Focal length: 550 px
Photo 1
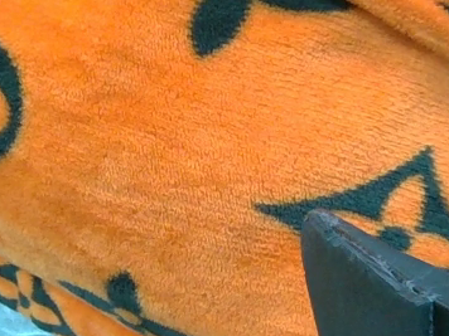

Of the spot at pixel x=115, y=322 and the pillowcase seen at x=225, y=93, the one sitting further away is the spot at pixel x=115, y=322.
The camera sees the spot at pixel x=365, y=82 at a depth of 17.3 centimetres.
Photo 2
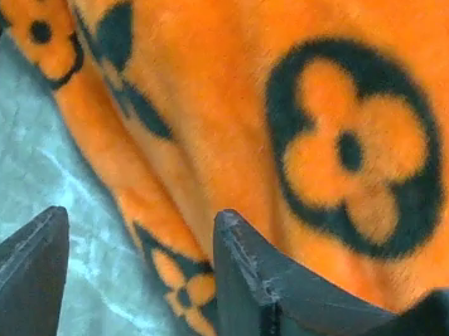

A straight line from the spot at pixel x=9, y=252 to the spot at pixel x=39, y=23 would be 16.6 centimetres long.
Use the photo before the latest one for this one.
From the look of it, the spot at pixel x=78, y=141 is 17.8 centimetres from the camera.
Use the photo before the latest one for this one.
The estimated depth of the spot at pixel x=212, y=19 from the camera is 16.8 centimetres.
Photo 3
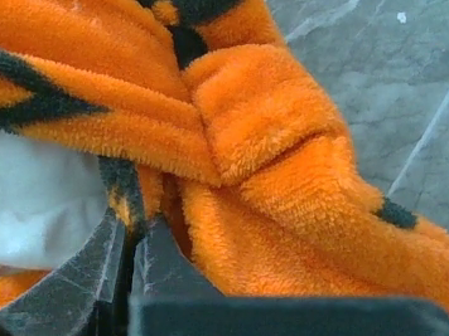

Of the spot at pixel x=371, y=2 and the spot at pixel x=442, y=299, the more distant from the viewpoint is the spot at pixel x=371, y=2.
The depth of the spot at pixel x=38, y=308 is 7.7 centimetres.
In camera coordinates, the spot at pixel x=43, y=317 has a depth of 7.4 centimetres.
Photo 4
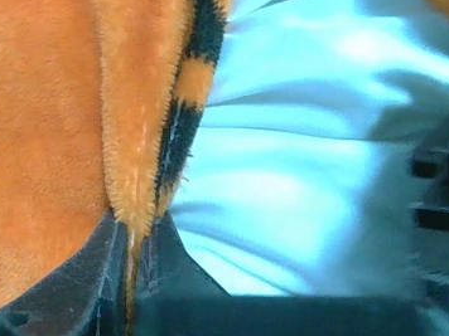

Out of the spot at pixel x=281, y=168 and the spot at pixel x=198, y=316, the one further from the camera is the spot at pixel x=281, y=168.
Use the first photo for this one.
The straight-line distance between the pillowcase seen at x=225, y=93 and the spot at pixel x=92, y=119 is 4.4 centimetres.
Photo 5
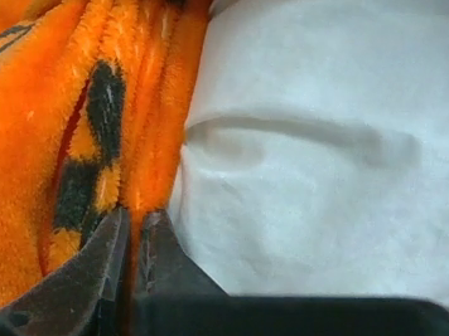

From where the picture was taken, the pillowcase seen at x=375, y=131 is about 12.6 centimetres away.
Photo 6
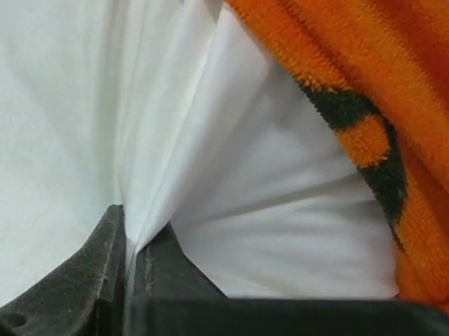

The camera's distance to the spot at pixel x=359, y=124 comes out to 15.3 centimetres.
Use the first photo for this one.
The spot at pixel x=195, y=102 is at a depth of 17.0 centimetres.
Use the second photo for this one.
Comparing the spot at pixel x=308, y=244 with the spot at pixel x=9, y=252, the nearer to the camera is the spot at pixel x=9, y=252.
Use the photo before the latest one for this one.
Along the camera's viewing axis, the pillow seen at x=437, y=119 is 12.7 centimetres out.
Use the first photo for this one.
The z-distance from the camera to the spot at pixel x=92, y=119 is 17.5 centimetres.
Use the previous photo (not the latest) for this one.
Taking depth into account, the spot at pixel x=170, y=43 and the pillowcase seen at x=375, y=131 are 6.2 centimetres apart.
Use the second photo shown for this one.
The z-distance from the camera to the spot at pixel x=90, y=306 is 27.0 centimetres.
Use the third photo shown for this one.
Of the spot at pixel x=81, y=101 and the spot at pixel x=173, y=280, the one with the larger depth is the spot at pixel x=81, y=101.
